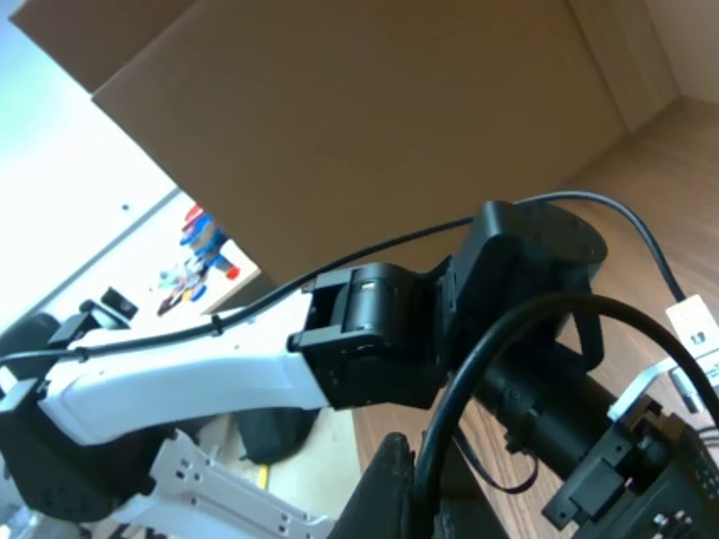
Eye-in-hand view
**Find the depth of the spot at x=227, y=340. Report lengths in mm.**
330 mm

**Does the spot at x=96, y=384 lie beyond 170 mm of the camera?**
yes

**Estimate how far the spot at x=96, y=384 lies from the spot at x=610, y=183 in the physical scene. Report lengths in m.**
0.812 m

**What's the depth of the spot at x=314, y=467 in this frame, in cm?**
207.0 cm

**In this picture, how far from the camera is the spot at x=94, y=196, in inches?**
94.4 in

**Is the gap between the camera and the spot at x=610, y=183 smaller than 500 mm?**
no

